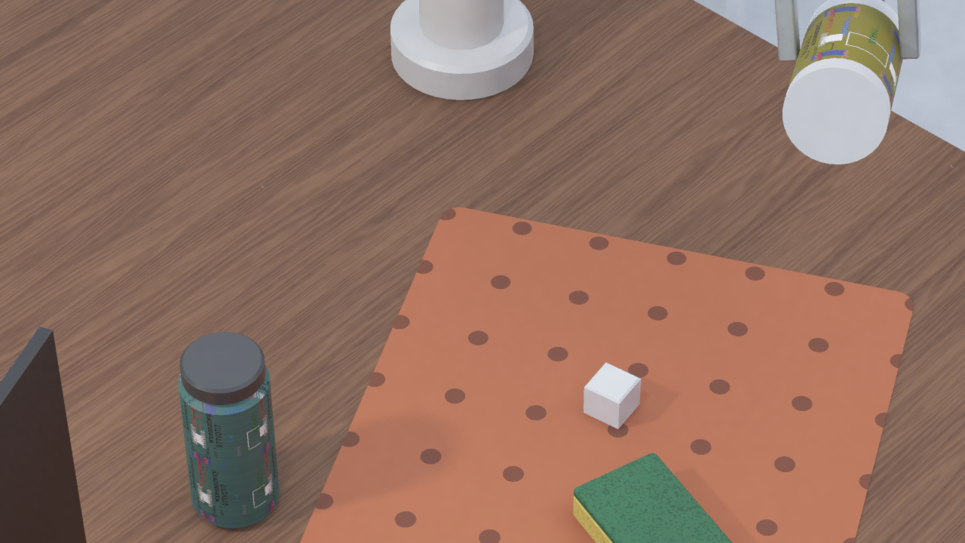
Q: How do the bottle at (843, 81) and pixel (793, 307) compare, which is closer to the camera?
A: The bottle at (843, 81)
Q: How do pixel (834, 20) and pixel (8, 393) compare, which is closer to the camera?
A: Pixel (8, 393)
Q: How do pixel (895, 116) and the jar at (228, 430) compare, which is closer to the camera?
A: The jar at (228, 430)
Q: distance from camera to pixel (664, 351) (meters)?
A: 2.1 metres
